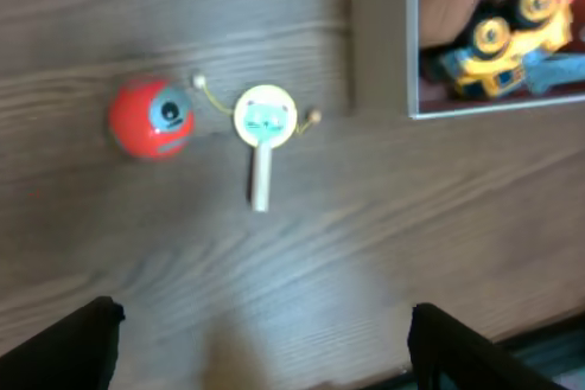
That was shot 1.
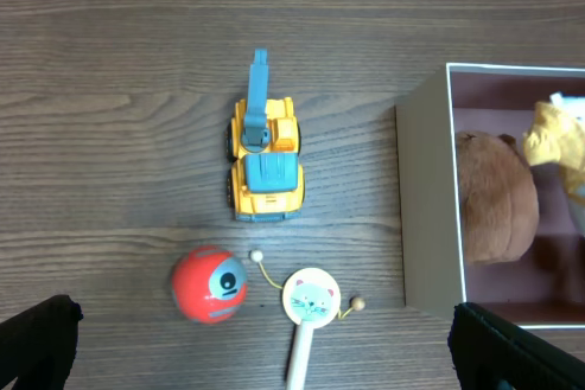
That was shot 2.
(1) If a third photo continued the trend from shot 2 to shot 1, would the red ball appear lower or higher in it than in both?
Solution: higher
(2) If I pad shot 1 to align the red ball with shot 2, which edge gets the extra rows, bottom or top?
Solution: top
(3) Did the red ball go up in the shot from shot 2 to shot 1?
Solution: yes
